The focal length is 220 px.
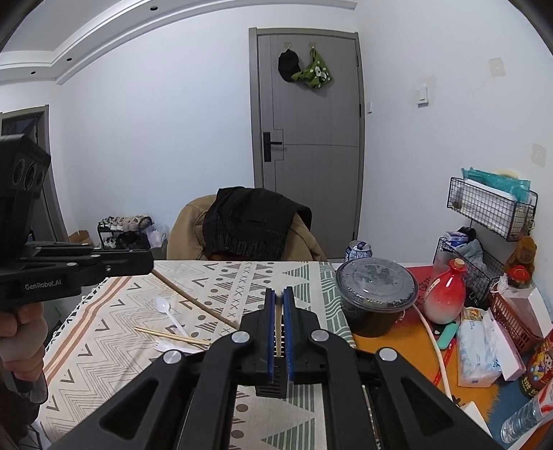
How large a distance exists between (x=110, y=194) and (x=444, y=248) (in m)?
2.58

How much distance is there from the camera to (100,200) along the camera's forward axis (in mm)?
1823

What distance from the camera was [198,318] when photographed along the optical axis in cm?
42.3

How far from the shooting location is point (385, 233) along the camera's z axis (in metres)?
1.33

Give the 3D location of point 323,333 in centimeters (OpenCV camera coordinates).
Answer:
(1.9, 4.3, 7.9)

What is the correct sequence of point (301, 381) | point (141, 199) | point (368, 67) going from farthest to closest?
point (141, 199), point (368, 67), point (301, 381)

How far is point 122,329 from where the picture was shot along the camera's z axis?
36.7 cm

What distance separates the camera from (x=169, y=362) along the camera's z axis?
5.9 centimetres

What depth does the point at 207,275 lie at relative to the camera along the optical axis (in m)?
0.58

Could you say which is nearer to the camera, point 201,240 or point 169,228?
point 201,240

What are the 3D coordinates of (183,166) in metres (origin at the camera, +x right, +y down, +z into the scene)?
(-0.792, -0.506, 1.726)

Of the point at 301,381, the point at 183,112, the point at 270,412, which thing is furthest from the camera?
the point at 183,112

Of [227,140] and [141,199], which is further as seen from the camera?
[141,199]

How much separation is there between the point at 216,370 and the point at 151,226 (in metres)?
2.13

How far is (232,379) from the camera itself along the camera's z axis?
5.9cm

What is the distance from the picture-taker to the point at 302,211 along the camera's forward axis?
2.420 feet

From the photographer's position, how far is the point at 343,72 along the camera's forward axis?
1406mm

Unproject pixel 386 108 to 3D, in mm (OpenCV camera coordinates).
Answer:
(690, -743, 1141)

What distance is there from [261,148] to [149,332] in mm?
1549

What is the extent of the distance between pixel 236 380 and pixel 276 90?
179.9 centimetres

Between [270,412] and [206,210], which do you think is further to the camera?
[206,210]

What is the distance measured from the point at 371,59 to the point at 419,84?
0.68m

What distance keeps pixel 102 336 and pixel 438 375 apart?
0.70 meters
